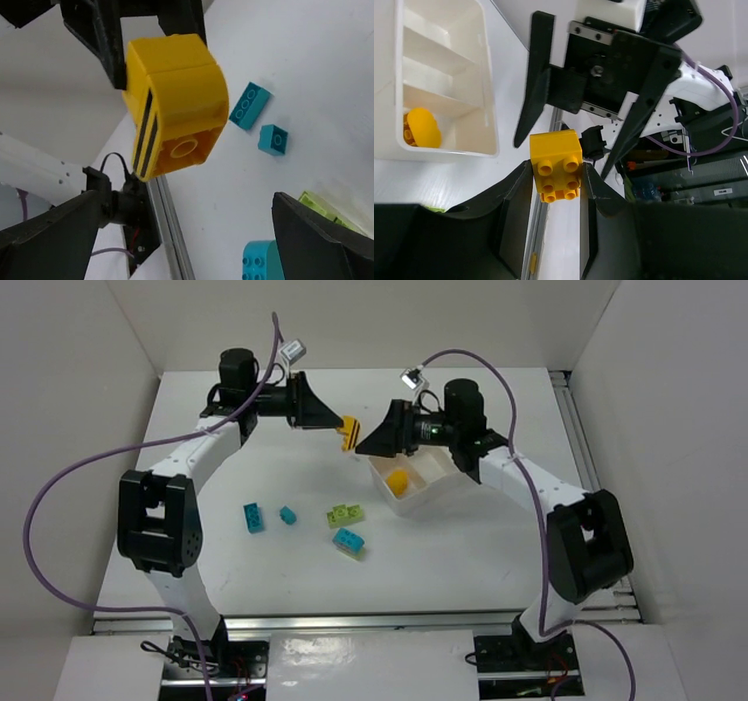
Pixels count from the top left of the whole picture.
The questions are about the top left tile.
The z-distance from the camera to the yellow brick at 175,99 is 0.118 m.
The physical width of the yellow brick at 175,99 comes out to 0.045 m.
